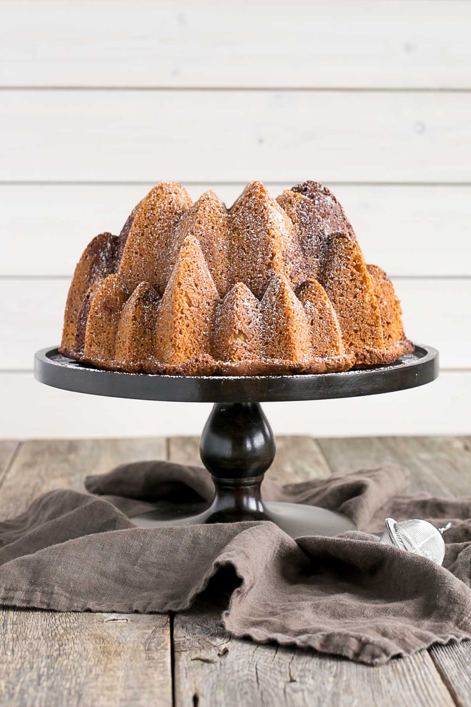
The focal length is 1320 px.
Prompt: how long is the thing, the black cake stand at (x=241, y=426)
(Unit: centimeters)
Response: around 29.3 centimeters

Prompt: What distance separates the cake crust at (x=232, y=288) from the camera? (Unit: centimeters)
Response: around 90.7 centimeters

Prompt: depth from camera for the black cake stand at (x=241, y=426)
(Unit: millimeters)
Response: around 985 millimeters

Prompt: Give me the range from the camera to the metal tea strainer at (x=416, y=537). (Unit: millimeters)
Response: around 888 millimeters

